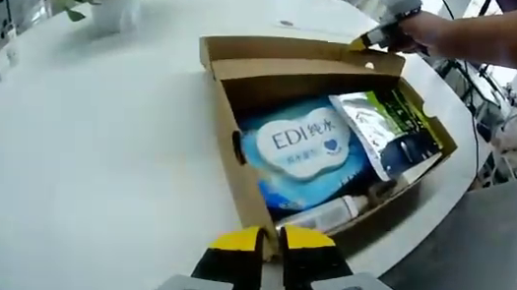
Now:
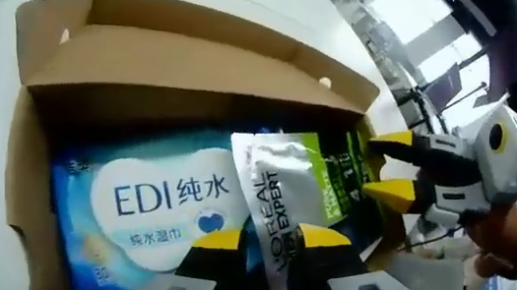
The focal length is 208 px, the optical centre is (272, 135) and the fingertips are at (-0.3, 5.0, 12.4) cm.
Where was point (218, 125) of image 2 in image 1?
[316, 96]
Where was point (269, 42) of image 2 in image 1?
[323, 50]
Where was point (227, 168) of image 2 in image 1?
[330, 116]
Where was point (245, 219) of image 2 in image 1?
[348, 139]
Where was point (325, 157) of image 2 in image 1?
[382, 103]
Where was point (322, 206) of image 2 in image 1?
[389, 126]
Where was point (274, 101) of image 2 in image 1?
[343, 75]
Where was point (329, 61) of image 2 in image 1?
[367, 51]
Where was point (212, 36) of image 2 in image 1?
[286, 56]
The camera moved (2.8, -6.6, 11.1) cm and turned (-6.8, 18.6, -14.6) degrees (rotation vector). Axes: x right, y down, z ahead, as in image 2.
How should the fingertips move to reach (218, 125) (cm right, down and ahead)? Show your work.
In image 1: (316, 96)
Lens distortion: small
Without the rotation = (316, 96) rotated by (6.8, -18.6, 14.6) degrees = (260, 75)
Disparity in y = 75 - 125 = -50 px
Pixels from centre = 75 - 135 = -60 px
Depth = (focal length · move down - pixels from centre · move ahead) / disparity = (208 · (-6.6) - (-60) · 11.1) / (-50) = (-1372.8 - (-666)) / (-50) = -706.8 / (-50) = 14.1 cm
Right of the camera = (x - centre x) · depth / focal length = (218 - 272) · 14.1 / 208 = -3.7 cm
Down from the camera = (y - centre y) · depth / focal length = (125 - 135) · 14.1 / 208 = -0.7 cm
From the fingertips = (right, down, depth) - fingertips = (-3.7, -0.7, 14.1) - (-0.3, 5.0, 12.4) = (-3.4, -5.7, 1.7) cm
Would the fingertips close on that exact spot? no
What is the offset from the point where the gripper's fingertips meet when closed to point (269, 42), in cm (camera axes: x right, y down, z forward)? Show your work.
In image 1: (323, 50)
Lens distortion: too large to triangulate
Estimated depth ≈ 27.1 cm
Right of the camera ≈ -0.5 cm
Down from the camera ≈ -12.9 cm
From the fingertips = (right, down, depth) - fingertips = (-0.5, -12.9, 27.1) - (-0.3, 5.0, 12.4) = (-0.2, -17.9, 14.7) cm
Would the fingertips close on that exact spot? no
